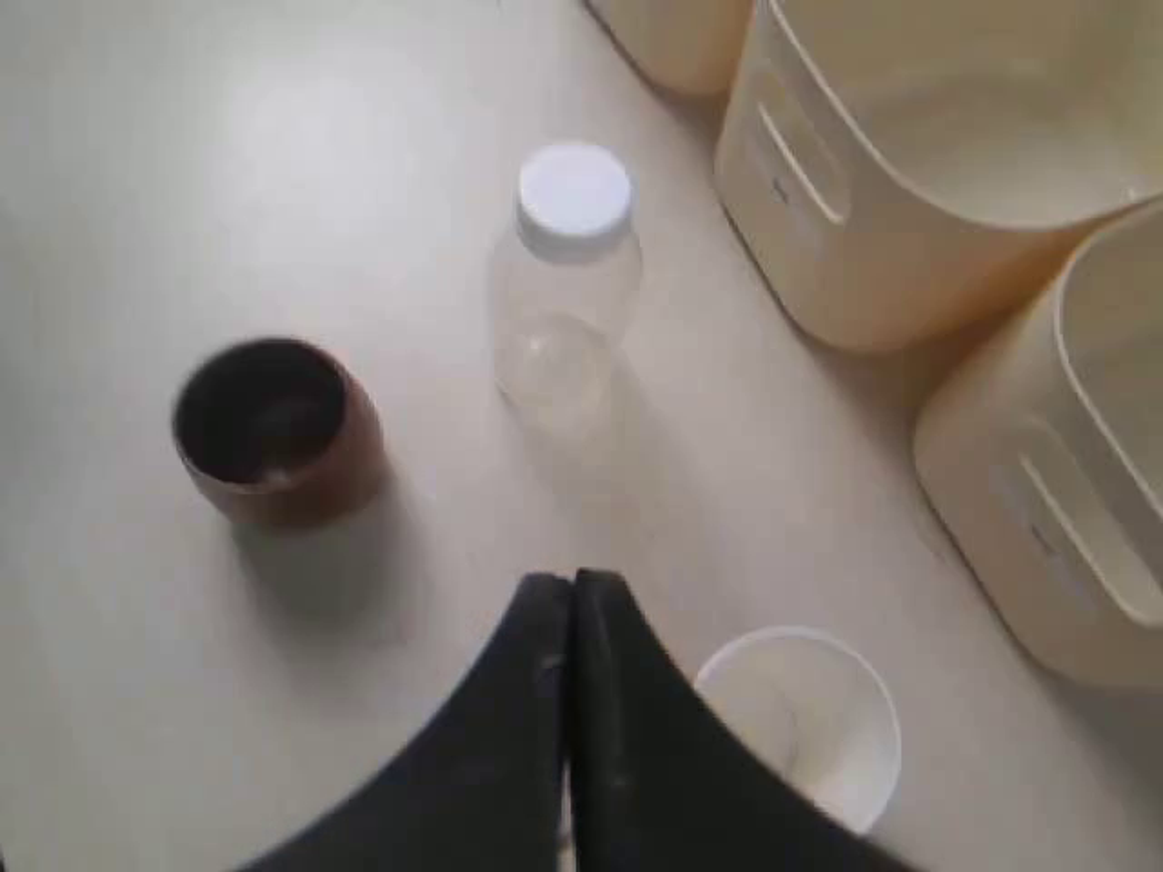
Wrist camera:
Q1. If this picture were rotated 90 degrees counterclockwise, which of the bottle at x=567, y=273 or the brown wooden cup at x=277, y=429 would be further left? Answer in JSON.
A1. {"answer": "the bottle"}

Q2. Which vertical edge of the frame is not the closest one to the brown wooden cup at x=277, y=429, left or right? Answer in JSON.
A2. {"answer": "right"}

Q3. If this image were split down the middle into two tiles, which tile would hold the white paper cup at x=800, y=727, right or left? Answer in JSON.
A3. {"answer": "right"}

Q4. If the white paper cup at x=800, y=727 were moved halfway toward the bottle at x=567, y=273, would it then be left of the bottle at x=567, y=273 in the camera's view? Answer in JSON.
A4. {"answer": "no"}

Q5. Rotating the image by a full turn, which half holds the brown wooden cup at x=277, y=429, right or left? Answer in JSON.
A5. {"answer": "left"}

